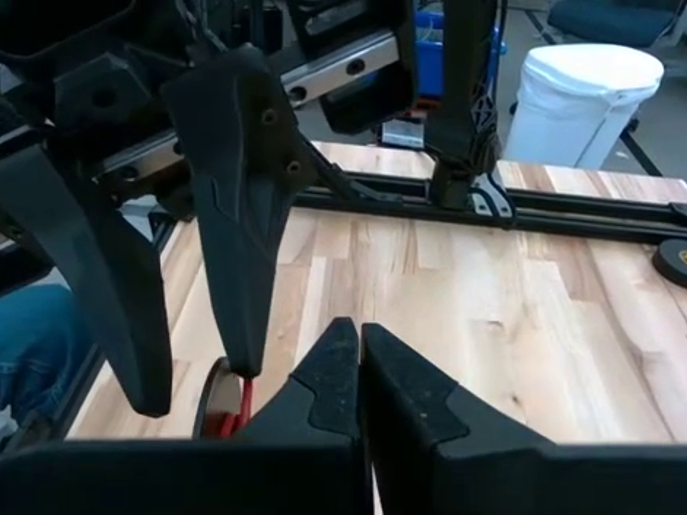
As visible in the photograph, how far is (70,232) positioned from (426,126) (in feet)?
1.700

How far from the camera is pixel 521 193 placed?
2.302 feet

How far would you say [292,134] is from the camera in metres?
0.142

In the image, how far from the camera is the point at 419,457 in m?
0.066

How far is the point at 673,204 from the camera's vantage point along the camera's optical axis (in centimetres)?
70.2

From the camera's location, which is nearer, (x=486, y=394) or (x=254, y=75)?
(x=254, y=75)

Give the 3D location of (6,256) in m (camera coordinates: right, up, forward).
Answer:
(-0.123, 0.001, 0.164)

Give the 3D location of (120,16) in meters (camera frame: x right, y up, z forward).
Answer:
(-0.061, 0.066, 0.125)

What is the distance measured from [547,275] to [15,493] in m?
0.632

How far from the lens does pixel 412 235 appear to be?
2.078 ft

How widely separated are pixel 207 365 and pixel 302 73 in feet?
1.227

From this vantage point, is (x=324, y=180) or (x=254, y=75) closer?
(x=254, y=75)

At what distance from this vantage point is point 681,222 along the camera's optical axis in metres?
0.686

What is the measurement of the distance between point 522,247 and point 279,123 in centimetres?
56.4

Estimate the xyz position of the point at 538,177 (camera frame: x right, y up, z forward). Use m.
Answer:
(0.307, 0.126, 0.764)

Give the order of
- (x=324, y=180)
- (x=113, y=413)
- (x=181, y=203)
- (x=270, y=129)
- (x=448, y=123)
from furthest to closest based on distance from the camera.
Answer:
(x=324, y=180) → (x=448, y=123) → (x=113, y=413) → (x=181, y=203) → (x=270, y=129)

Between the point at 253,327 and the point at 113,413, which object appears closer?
the point at 253,327

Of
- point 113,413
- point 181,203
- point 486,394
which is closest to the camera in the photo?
point 181,203

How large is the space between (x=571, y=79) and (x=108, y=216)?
1.728 meters

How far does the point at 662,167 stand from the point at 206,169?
2858mm

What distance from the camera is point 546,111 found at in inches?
65.47

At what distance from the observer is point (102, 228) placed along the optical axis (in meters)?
0.129

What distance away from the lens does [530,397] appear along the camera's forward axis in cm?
46.8
